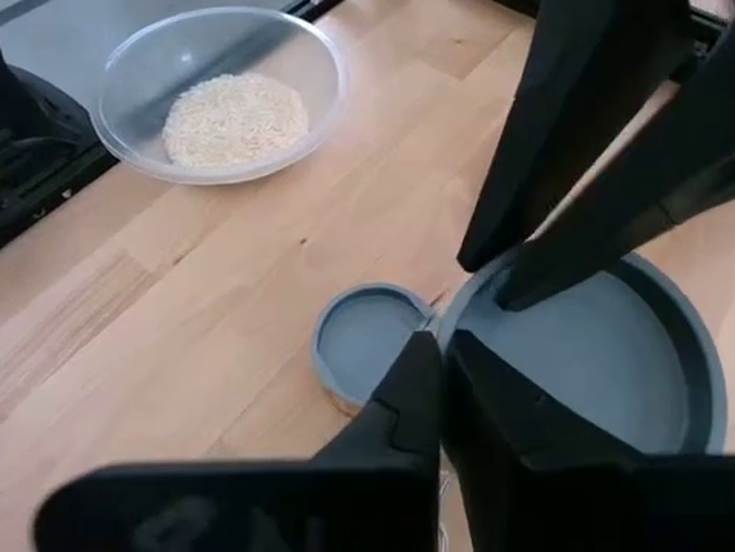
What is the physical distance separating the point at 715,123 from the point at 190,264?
281mm

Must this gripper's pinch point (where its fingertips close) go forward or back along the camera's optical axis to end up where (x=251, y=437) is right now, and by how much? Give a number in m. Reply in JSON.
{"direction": "forward", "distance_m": 0.145}

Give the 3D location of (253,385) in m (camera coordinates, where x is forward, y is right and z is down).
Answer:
(0.266, -0.060, 0.058)

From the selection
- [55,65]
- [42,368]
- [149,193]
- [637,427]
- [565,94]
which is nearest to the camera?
[565,94]

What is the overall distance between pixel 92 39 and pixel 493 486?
6.627ft

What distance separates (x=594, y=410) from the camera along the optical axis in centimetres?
11.2

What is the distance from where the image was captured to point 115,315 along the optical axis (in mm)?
289

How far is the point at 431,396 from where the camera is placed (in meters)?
0.07

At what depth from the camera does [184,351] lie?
0.28 metres

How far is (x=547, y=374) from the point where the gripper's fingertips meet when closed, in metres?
0.03

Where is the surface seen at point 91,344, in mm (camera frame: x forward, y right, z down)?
(280, -151, 37)

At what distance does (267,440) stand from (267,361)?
0.04 metres

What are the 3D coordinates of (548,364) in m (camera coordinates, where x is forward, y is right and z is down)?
(0.113, 0.043, 0.021)

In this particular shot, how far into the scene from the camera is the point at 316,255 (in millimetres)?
306

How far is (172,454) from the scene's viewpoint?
0.25 m

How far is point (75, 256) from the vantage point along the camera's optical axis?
12.15 inches

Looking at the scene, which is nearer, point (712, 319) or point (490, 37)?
point (712, 319)

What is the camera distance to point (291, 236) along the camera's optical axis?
313 millimetres

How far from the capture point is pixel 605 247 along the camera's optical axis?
0.09 metres

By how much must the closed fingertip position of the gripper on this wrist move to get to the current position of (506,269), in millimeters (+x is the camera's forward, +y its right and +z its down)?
(-1, 13, -20)

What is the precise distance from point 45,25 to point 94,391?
1.94m

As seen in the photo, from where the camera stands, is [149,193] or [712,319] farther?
[149,193]

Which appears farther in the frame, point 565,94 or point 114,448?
point 114,448

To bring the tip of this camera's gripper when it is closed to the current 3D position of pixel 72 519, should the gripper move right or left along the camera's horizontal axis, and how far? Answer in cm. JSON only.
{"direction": "left", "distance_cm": 3.8}

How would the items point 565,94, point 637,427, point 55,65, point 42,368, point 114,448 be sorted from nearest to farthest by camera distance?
point 565,94, point 637,427, point 114,448, point 42,368, point 55,65

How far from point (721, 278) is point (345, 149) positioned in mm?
259

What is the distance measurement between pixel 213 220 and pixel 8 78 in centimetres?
40.9
